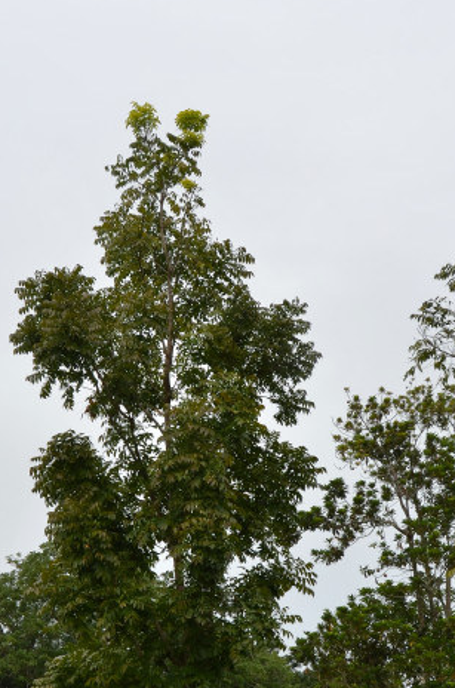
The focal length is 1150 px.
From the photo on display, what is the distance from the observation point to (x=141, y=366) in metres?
15.8

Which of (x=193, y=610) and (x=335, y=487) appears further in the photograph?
(x=335, y=487)

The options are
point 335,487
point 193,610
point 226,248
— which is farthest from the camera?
point 335,487

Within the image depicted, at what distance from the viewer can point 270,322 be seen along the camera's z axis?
16.6 meters

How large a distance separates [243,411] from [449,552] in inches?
637

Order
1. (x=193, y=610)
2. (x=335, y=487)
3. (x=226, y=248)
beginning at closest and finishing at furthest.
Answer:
(x=193, y=610)
(x=226, y=248)
(x=335, y=487)

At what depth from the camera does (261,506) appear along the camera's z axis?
15.6 metres

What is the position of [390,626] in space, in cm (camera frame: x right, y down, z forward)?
(411, 706, 2851)

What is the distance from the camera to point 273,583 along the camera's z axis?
50.9 feet

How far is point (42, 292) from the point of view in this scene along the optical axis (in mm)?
15626

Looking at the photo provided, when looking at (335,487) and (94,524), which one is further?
(335,487)

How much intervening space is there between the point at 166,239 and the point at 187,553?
193 inches

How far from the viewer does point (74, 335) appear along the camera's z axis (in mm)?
15062

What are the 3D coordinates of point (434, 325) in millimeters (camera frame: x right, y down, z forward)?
(3002, -240, 17155)

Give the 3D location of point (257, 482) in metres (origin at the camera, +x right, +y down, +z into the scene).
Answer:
(0.41, 1.89, 15.66)

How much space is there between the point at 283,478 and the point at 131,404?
2.34 m

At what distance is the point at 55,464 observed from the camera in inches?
592

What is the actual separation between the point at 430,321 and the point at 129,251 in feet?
14.8

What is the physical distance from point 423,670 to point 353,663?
203cm

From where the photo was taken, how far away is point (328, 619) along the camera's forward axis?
2927cm

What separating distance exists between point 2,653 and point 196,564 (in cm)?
3028

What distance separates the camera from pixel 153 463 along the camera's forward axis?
1462 centimetres

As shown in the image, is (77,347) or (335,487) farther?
(335,487)
